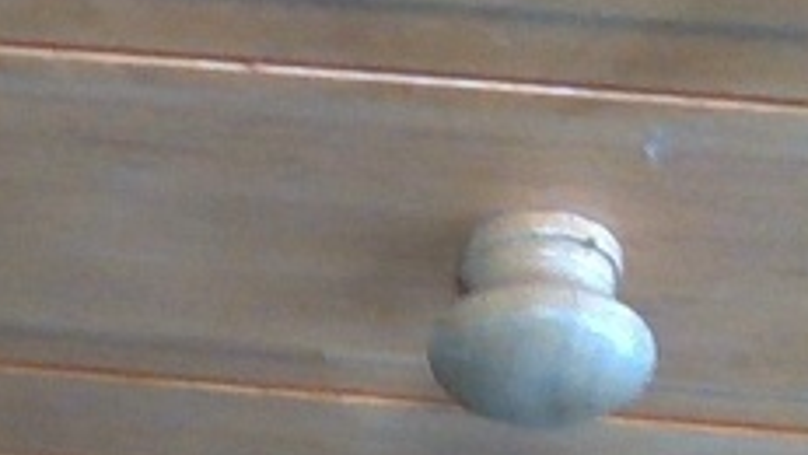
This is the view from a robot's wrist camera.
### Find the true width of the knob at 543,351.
2.2 centimeters

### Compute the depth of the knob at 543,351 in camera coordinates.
15.4 centimeters

